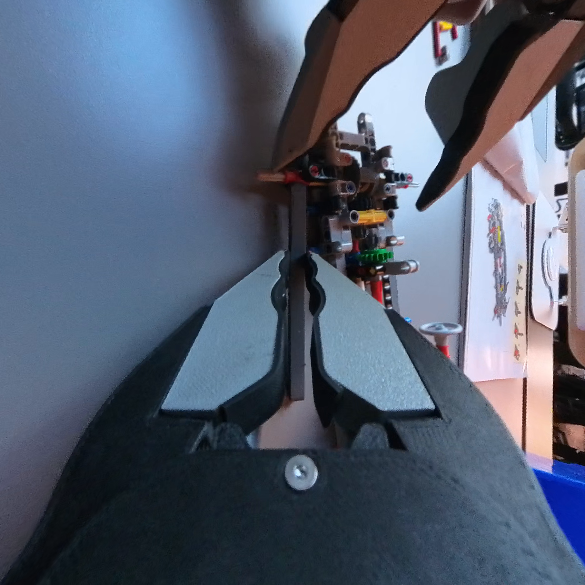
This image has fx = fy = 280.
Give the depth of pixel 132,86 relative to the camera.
11.4 centimeters
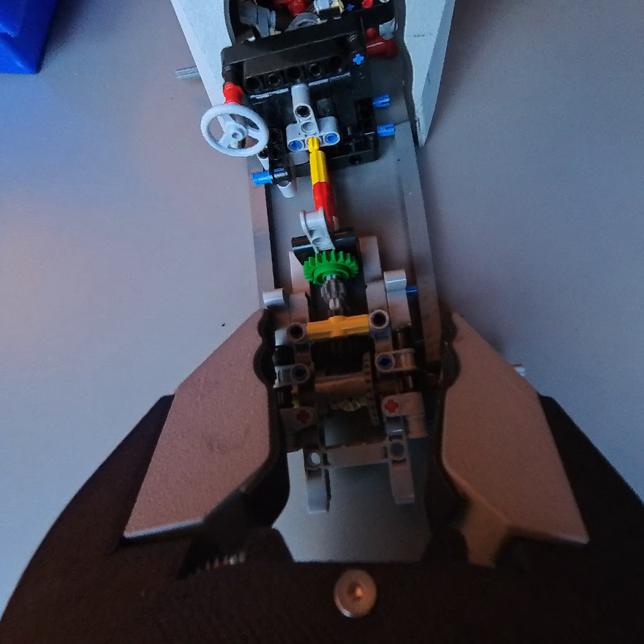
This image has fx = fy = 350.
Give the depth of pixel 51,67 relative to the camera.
22.6 centimeters
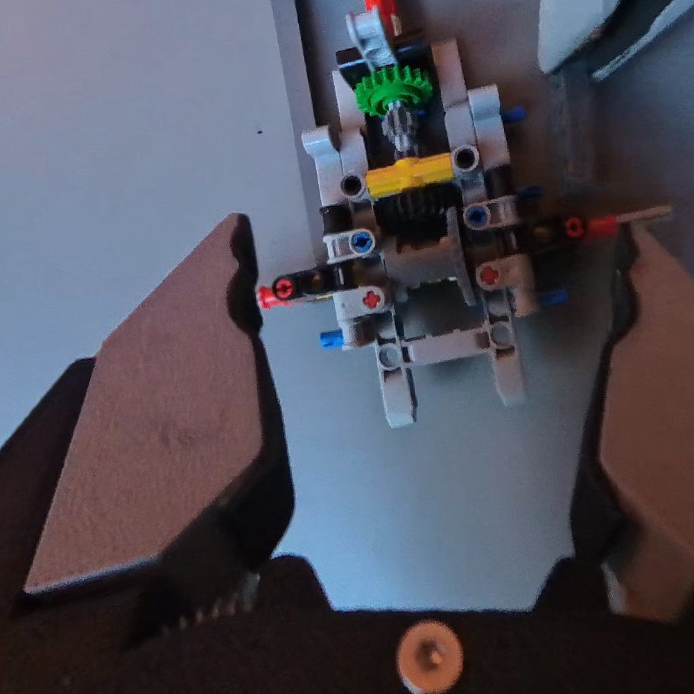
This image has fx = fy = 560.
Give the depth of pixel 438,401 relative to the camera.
17.4 centimeters
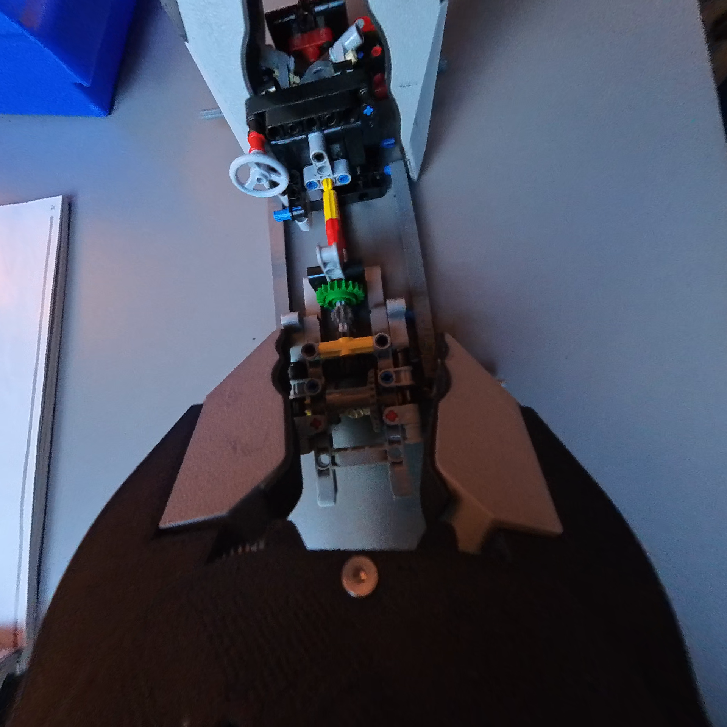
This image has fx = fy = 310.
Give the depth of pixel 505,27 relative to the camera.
16.8 centimeters
